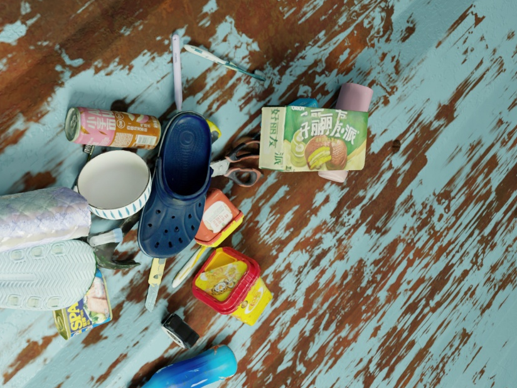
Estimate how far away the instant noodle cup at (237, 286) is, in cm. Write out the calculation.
Edges: (203, 263), (266, 306)
Actual span across the view ≈ 14.4 cm
Span in the image = √((266 − 203)² + (306 − 263)²) = 76 px
Focal length ≈ 580 px
Depth = focal length × actual span / span in the image = 580 × 14.4 / 76 = 109.9 cm
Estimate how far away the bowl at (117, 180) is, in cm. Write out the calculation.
Edges: (75, 188), (151, 188)
Actual span across the view ≈ 12.3 cm
Span in the image = 151 − 75 = 76 px
Depth = focal length × actual span / span in the image = 580 × 12.3 / 76 = 93.9 cm
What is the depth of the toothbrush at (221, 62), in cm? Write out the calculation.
Edges: (184, 45), (265, 79)
Actual span across the view ≈ 15.9 cm
Span in the image = √((265 − 184)² + (79 − 45)²) = 88 px
Depth = focal length × actual span / span in the image = 580 × 15.9 / 88 = 104.8 cm
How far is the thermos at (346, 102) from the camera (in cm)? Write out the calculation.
Edges: (358, 84), (330, 180)
Actual span across the view ≈ 20.9 cm
Span in the image = √((358 − 330)² + (180 − 84)²) = 100 px
Depth = focal length × actual span / span in the image = 580 × 20.9 / 100 = 121.2 cm
